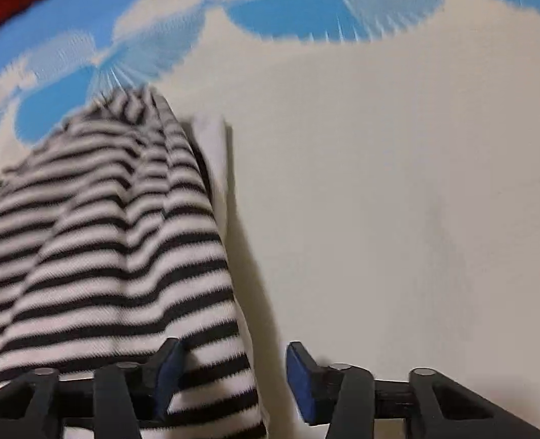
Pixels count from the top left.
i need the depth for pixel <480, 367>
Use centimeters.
Approximately 17.1 cm.
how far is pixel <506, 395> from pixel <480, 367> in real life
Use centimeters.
About 2.4 cm apart.
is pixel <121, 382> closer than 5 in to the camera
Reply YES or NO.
YES
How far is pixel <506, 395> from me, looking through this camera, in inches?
Estimated at 6.3 in.
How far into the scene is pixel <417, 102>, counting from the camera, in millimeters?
Its depth is about 267 mm.
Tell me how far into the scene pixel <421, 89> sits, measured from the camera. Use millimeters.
274 mm.
